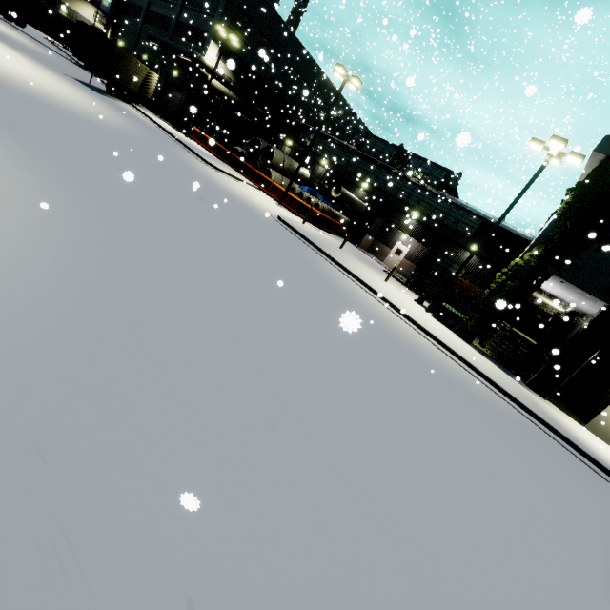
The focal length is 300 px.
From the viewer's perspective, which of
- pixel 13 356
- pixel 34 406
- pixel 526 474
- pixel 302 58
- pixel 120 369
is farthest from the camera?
pixel 302 58

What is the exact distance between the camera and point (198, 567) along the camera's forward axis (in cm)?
228

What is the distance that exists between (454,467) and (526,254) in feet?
44.9

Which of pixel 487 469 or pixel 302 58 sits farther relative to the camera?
pixel 302 58

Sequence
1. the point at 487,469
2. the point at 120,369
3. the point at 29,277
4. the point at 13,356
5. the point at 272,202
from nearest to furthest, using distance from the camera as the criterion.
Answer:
1. the point at 13,356
2. the point at 120,369
3. the point at 29,277
4. the point at 487,469
5. the point at 272,202

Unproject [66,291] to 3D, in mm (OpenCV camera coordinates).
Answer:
(-3096, -179, 3955)

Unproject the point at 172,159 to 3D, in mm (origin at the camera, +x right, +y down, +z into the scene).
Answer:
(-7213, -7886, 16547)

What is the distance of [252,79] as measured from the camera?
1350 inches

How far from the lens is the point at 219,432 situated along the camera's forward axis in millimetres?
3402

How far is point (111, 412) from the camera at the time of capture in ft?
9.62

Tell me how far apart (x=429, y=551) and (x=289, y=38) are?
1771 inches

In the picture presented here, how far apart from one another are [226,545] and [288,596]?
2.05 ft

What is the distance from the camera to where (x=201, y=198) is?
1252 centimetres

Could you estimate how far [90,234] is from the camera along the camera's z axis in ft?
17.9

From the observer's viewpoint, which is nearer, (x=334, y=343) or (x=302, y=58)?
(x=334, y=343)

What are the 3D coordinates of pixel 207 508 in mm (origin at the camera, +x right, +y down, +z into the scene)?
(-853, 1777, 2664)

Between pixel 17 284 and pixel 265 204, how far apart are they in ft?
63.5

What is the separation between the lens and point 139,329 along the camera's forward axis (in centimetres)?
409

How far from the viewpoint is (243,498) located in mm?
2918

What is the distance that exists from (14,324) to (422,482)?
5561 millimetres

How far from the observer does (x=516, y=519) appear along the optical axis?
202 inches

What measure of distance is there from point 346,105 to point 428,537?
5309 centimetres
